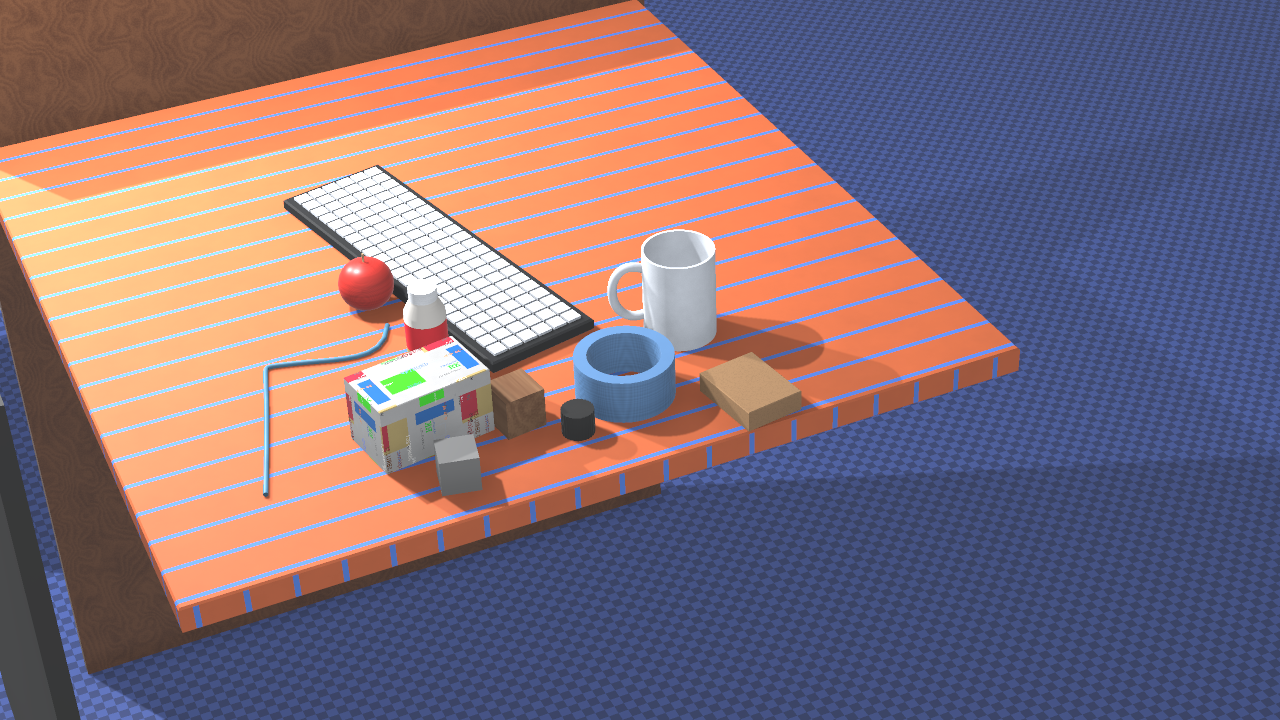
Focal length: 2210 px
**Question:** Estimate the camera's range to the bottle seen at (424, 315). Use m. Roughly is fine. Return JSON.
**Answer:** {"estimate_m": 2.3}

**Question:** From where this photo was taken, how far away is the block seen at (457, 465), in m? Roughly is fine. Return JSON.
**Answer:** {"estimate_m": 2.1}

**Question:** What distance separates the box seen at (750, 391) from the camera, in m? Roughly is fine. Return JSON.
**Answer:** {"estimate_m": 2.2}

**Question:** Is pixel (526, 536) farther from the camera than pixel (354, 417), or is it the other way around? Return JSON.
**Answer:** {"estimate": "pixel (526, 536)"}

**Question:** please estimate depth for the cube seen at (517, 404)
Use m. Roughly is fine. Return JSON.
**Answer:** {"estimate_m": 2.2}

**Question:** Is pixel (520, 349) nearer than 4 m to the camera or not? Return JSON.
**Answer:** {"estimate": true}

**Question:** Is the camera more than 3 m away from pixel (393, 463)? Return JSON.
**Answer:** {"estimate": false}

